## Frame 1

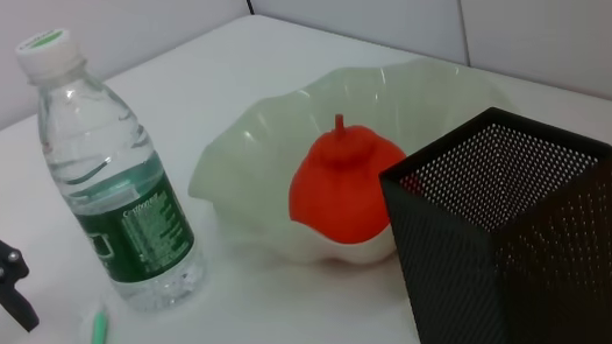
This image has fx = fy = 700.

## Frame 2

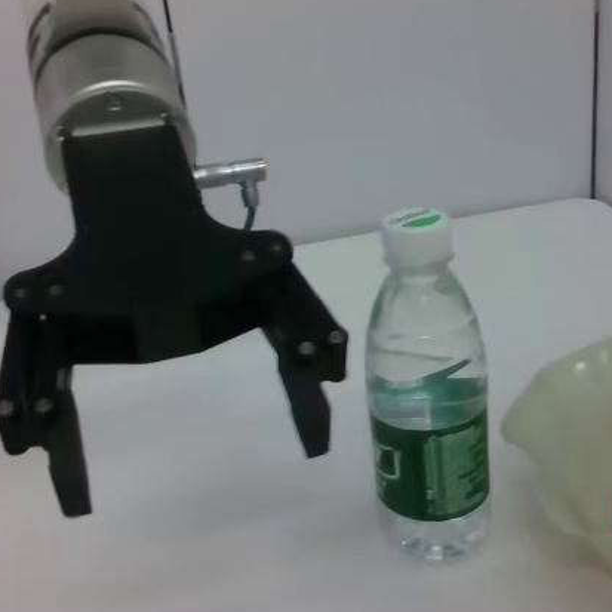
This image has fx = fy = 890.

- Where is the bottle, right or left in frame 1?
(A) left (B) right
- A
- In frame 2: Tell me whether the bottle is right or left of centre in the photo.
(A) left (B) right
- B
